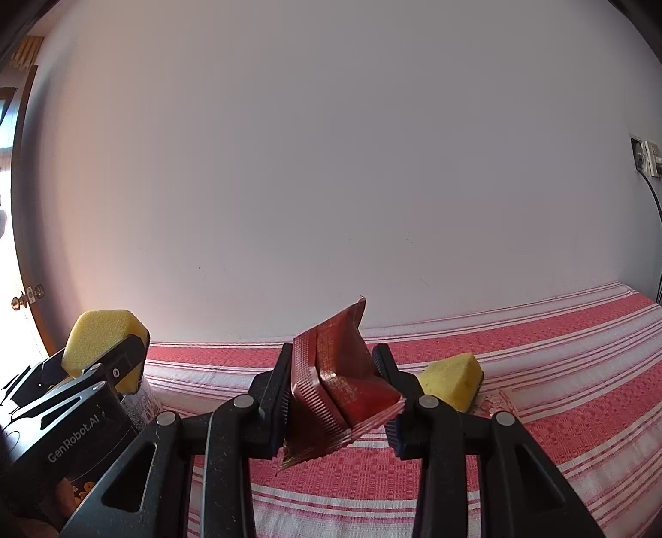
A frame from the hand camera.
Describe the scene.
A black gripper holds a shiny red packet above a surface covered with a red and white striped cloth. Yellow sponge-like blocks are visible to the left and right, and another black device labelled GenRobot is at the lower left. Behind them are a plain pale wall, a door on the left and a wall socket with a cable on the right.

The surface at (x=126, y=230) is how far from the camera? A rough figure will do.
Roughly 386 millimetres.

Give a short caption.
A black gripper holds a red packet over a striped cloth.

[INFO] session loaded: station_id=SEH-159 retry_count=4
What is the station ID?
SEH-159

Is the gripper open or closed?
Closed around an object

